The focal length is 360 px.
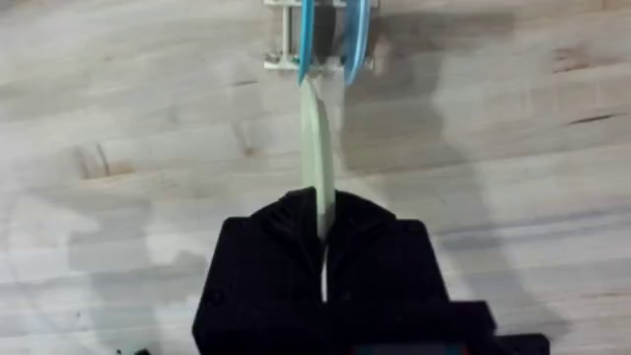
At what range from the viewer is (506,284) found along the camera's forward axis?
0.468 meters

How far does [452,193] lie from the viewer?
1.467ft

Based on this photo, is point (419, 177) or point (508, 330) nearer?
point (419, 177)

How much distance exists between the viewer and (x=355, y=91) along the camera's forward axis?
0.430 metres

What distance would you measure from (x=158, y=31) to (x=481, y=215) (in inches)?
17.98

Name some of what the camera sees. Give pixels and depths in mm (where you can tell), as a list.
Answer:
- rack (287, 65): 415 mm
- plate (317, 157)

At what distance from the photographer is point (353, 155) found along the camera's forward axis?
1.470ft

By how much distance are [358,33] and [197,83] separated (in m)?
0.230

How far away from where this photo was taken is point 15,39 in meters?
0.456

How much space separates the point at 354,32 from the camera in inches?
12.83

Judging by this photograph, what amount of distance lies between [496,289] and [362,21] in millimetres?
381

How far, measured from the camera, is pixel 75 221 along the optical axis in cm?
50.8

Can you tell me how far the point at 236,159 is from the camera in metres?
0.464

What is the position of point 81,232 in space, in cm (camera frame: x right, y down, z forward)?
(-33.8, 8.5, 51.1)

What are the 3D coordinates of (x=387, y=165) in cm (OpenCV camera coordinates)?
(8.4, -0.9, 44.7)

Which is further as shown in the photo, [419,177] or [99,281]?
[99,281]

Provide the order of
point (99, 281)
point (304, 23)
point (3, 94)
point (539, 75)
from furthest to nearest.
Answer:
point (99, 281) > point (3, 94) > point (539, 75) > point (304, 23)

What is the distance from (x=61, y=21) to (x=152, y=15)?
0.389 feet
